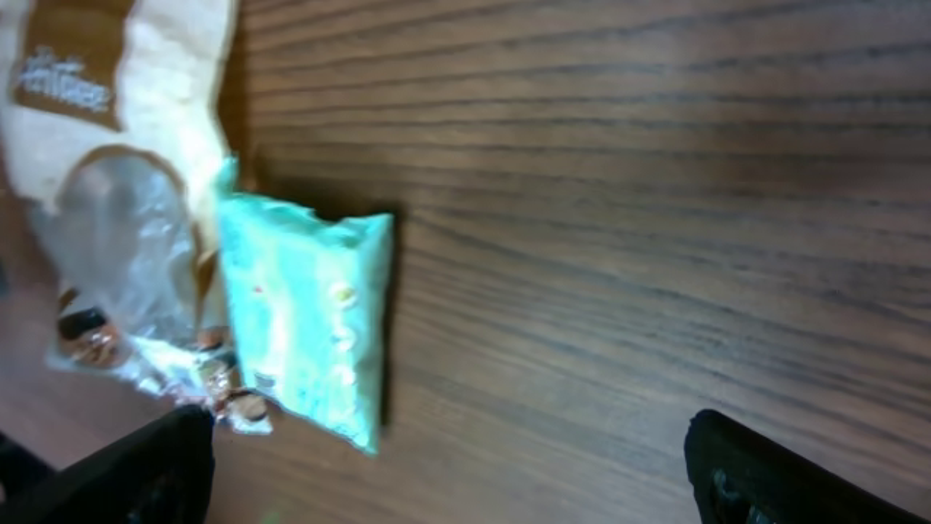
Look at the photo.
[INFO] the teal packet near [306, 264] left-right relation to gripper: left
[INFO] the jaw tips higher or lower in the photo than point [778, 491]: higher
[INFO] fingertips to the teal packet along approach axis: 77 mm
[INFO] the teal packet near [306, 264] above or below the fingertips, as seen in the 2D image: above
